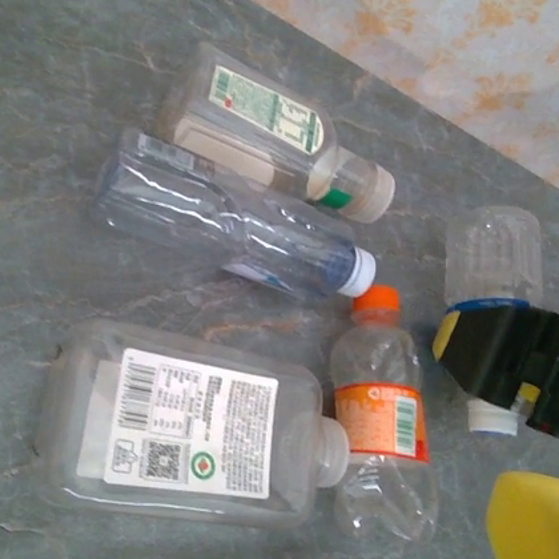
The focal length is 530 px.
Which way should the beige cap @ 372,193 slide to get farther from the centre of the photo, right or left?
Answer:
right
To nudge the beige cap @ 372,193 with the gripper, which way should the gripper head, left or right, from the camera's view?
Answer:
right
